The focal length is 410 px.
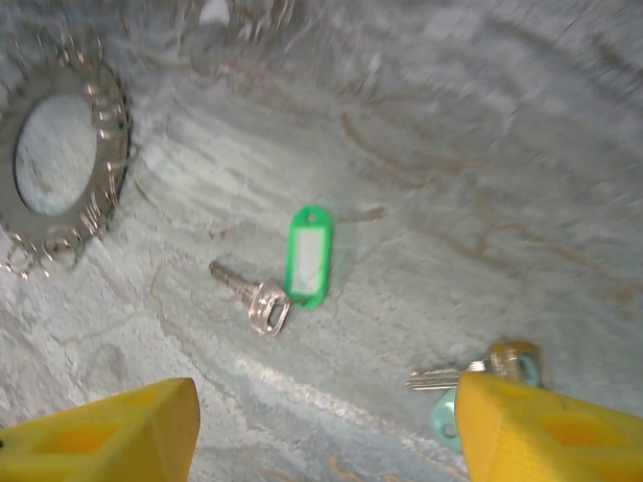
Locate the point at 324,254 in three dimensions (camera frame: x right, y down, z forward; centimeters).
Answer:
(0.1, 0.6, 19.0)

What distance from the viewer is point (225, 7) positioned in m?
0.226

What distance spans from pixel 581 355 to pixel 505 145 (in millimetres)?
85

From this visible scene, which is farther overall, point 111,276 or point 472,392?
point 111,276

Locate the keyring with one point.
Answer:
[108,127]

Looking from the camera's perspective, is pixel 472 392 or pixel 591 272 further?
pixel 591 272

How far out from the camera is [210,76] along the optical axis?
0.745 ft

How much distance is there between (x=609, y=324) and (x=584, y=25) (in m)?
0.115

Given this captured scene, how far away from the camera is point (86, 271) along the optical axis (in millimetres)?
257

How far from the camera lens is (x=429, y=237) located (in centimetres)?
17.4

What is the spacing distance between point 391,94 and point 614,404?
0.151m

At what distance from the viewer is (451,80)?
0.175m

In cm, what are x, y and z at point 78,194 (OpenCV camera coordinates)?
(-15.8, -3.0, 26.4)

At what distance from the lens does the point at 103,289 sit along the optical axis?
250mm

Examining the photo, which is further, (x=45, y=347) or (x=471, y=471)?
(x=45, y=347)

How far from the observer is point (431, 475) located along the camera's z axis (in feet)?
0.549

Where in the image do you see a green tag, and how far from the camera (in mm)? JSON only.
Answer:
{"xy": [308, 255], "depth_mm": 194}

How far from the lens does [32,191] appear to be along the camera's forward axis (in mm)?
284
